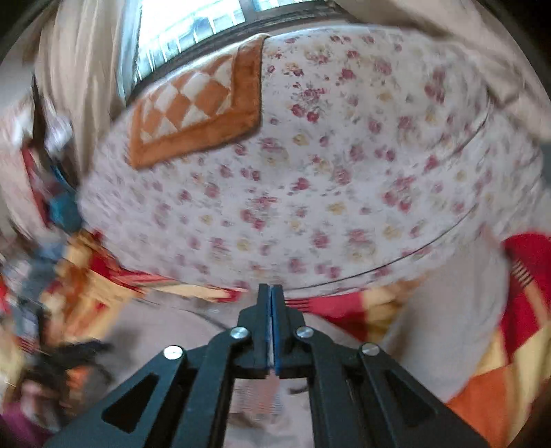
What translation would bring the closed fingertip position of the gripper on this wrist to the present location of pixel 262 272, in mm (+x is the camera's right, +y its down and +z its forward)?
(-7, 29, 245)

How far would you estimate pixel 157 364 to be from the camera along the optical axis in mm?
56

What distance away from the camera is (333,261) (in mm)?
327

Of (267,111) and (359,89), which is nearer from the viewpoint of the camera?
(359,89)

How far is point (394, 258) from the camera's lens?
0.288 metres

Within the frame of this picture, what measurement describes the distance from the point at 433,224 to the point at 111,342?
24.48 inches

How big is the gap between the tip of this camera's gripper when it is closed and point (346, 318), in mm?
229

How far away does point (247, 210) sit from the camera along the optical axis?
0.394 m

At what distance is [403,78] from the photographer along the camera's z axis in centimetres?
22.9

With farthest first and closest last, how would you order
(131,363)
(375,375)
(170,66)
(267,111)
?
1. (170,66)
2. (267,111)
3. (131,363)
4. (375,375)

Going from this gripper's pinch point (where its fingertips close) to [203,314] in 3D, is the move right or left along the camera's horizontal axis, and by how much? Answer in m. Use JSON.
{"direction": "left", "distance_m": 0.101}

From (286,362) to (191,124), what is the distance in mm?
456

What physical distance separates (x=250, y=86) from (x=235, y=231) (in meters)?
0.282

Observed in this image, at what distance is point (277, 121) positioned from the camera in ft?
1.110

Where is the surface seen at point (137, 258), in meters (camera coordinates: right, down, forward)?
(-0.370, 0.067, 0.522)

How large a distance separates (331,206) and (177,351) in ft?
1.054

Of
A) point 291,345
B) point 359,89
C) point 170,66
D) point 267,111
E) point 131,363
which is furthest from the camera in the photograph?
point 170,66

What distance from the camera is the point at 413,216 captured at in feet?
0.913

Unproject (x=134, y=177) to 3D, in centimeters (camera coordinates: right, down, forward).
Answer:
(-38.2, -16.7, 51.0)

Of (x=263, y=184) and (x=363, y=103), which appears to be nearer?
(x=363, y=103)

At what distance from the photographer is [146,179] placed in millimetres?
490

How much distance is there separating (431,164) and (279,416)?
437mm

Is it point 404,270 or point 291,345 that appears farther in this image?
point 404,270

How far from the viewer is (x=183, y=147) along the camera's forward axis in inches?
16.10

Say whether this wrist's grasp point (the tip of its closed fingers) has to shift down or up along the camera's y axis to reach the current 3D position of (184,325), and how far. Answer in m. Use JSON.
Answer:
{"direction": "down", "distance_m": 0.104}

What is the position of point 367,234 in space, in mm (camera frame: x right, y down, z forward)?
(161, -1, 307)

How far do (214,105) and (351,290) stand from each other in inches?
16.82
